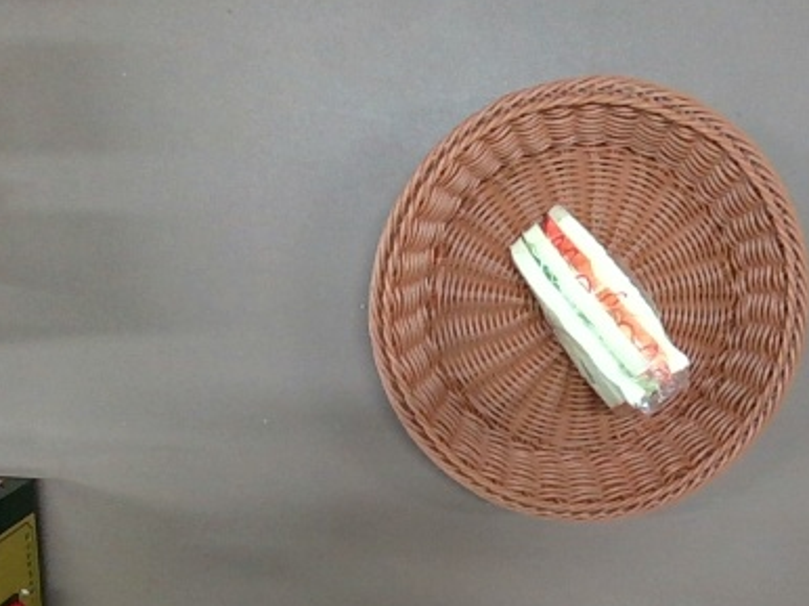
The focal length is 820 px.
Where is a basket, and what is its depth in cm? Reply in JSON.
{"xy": [439, 372], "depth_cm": 58.3}
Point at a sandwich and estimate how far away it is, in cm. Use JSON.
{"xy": [598, 307], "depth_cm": 50.3}
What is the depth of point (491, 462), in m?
0.58
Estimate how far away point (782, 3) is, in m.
0.55
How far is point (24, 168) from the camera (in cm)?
55.8
